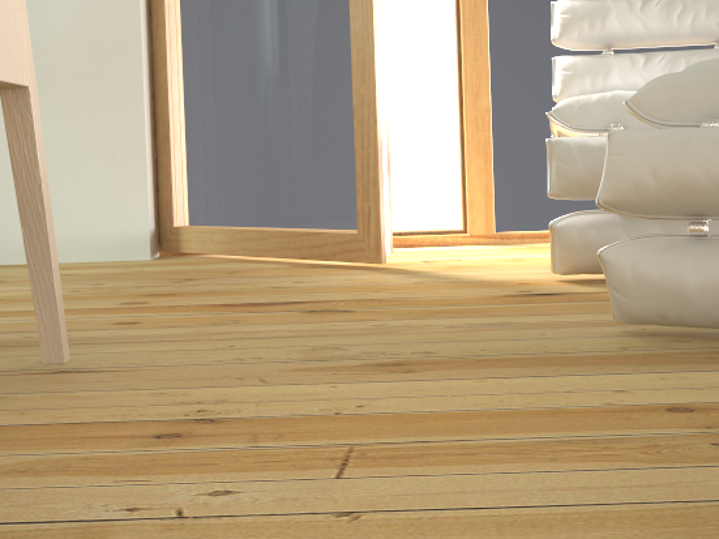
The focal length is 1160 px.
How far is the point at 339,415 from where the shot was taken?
124cm

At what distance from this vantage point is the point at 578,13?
2.95 m

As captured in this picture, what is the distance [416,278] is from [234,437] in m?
1.46

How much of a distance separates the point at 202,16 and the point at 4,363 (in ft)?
5.94

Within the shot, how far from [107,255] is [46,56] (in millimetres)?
600

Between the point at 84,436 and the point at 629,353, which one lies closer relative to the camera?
the point at 84,436

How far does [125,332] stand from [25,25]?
1.80ft

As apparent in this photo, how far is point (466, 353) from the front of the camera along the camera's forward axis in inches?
62.9

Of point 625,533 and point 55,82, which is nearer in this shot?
point 625,533

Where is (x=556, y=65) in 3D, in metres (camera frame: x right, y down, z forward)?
(0.51, -0.53, 2.96)

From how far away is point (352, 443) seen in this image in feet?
3.67

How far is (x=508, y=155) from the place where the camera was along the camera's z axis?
11.4ft

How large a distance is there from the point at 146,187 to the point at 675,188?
2.04 m

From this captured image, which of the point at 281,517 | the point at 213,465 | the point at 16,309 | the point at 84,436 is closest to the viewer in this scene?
the point at 281,517

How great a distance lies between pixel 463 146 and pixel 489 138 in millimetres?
91

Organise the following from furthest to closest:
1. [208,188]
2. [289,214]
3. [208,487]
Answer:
1. [208,188]
2. [289,214]
3. [208,487]

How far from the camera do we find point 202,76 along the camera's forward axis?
327cm

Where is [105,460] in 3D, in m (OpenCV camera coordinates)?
(-0.24, 0.18, 1.09)

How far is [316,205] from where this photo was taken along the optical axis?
2973 mm

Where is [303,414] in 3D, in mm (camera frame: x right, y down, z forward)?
(-60, 154, 1253)

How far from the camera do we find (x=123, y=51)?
330cm

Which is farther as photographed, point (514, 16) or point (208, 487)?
point (514, 16)

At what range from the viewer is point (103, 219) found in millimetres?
3354
